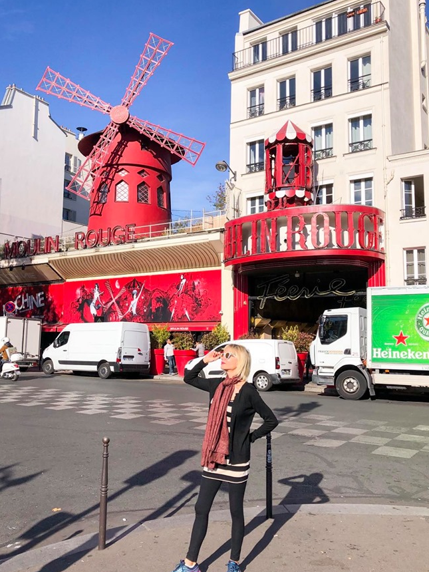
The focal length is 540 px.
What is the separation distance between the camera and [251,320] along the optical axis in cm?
2310

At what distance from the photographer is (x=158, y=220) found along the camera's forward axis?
29669mm

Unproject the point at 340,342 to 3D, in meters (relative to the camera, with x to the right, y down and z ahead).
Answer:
(3.45, 1.56, 14.78)

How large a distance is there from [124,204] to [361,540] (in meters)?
26.4

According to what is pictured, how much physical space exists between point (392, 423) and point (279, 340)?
6422mm

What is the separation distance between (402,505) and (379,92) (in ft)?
61.4

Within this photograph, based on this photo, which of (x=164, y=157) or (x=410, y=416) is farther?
(x=164, y=157)

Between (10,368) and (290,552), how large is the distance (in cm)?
1574

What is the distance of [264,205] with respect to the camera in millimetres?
22179

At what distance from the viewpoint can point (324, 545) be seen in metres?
3.93

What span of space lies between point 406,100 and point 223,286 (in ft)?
35.3

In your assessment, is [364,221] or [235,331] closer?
[364,221]

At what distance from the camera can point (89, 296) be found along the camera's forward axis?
28629mm

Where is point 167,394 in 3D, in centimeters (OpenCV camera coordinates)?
(-126, 294, 1453)

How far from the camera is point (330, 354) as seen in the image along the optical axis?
1492cm

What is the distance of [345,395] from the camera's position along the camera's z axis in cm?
1435

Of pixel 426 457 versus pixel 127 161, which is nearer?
pixel 426 457

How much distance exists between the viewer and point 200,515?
3417mm

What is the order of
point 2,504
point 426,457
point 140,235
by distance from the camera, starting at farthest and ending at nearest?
point 140,235 > point 426,457 > point 2,504

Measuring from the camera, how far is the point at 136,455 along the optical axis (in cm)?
700

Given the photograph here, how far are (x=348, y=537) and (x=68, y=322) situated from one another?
26.6 m

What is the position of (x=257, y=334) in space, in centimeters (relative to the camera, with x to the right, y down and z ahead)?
(180, 201, 2243)

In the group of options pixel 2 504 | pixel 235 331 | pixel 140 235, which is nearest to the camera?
pixel 2 504
